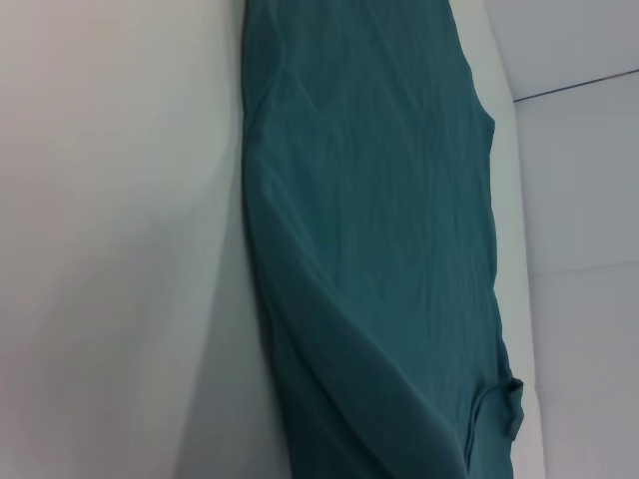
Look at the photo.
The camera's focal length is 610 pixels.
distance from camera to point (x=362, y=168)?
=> Around 0.377 m
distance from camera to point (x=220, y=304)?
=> Around 0.223 m
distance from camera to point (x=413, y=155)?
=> Around 0.489 m
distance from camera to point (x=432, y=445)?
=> Around 0.281 m
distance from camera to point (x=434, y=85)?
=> Around 0.592 m
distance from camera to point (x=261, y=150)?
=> Around 0.263 m
